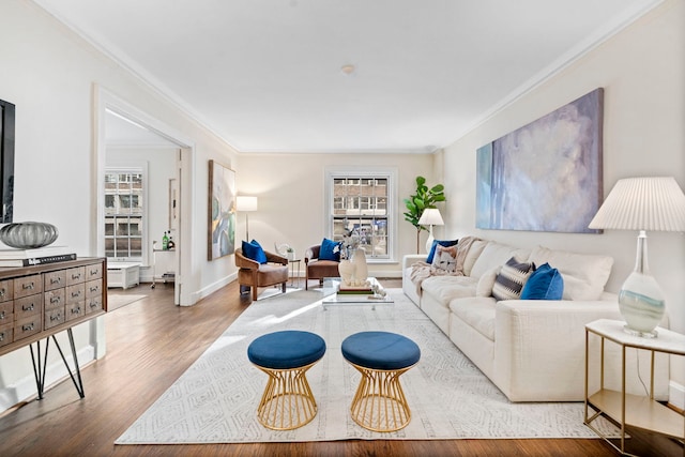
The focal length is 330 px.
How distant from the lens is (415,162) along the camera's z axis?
673 cm

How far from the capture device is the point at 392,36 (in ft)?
8.46

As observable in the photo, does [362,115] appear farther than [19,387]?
Yes

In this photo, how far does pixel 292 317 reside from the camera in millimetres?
3908

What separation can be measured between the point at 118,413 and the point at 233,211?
4456 millimetres

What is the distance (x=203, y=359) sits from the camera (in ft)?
9.05

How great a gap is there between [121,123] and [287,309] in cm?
380

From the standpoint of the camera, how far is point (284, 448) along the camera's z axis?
1.67m

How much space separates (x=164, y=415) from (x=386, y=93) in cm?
355

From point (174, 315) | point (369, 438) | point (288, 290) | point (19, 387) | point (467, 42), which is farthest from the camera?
point (288, 290)

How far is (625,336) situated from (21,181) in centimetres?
364

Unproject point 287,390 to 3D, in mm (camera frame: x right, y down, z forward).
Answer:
(-380, 1116, 2250)

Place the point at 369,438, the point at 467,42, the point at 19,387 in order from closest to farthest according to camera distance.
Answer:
the point at 369,438, the point at 19,387, the point at 467,42

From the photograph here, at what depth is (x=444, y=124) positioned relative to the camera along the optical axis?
193 inches

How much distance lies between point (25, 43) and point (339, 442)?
122 inches

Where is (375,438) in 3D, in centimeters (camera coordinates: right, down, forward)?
(18, 113, 175)

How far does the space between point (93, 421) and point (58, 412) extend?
0.92 feet

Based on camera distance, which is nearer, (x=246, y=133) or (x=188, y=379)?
(x=188, y=379)

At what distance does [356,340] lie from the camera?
78.2 inches

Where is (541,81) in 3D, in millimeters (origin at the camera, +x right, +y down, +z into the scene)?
(1989, -1469, 3266)

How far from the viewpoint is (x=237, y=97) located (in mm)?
3863

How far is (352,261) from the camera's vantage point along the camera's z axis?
3.80m

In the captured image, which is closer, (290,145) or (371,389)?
(371,389)
